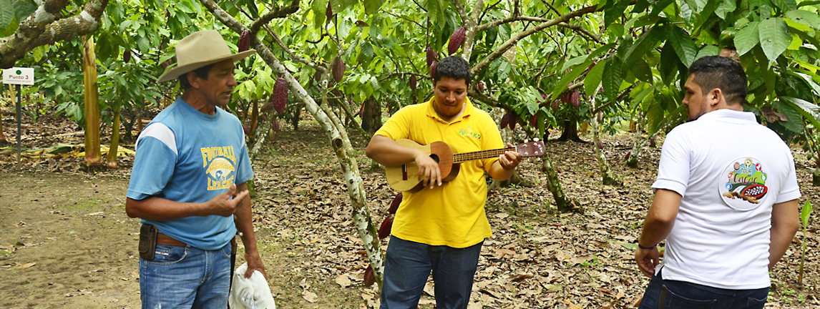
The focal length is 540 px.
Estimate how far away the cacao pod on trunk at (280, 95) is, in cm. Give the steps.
Edges: (283, 78), (276, 112)
Actual size ≈ 23.0 cm
Apparent size = √((283 − 276)² + (112 − 78)²) = 35 px
Depth = focal length × actual size ÷ apparent size = 540 × 23.0 ÷ 35 = 354.9 cm
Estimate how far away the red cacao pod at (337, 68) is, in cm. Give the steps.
Edges: (341, 59), (335, 81)
Actual size ≈ 17.5 cm
Apparent size = √((341 − 335)² + (81 − 59)²) = 23 px
Depth = focal length × actual size ÷ apparent size = 540 × 17.5 ÷ 23 = 410.9 cm
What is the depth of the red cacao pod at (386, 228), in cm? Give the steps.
Edges: (392, 214), (380, 239)
Actual size ≈ 17.5 cm
Apparent size = √((392 − 380)² + (239 − 214)²) = 28 px
Depth = focal length × actual size ÷ apparent size = 540 × 17.5 ÷ 28 = 337.5 cm
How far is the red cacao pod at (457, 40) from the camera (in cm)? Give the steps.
Edges: (465, 28), (448, 54)
Actual size ≈ 21.4 cm
Apparent size = √((465 − 448)² + (54 − 28)²) = 31 px
Depth = focal length × actual size ÷ apparent size = 540 × 21.4 ÷ 31 = 372.8 cm
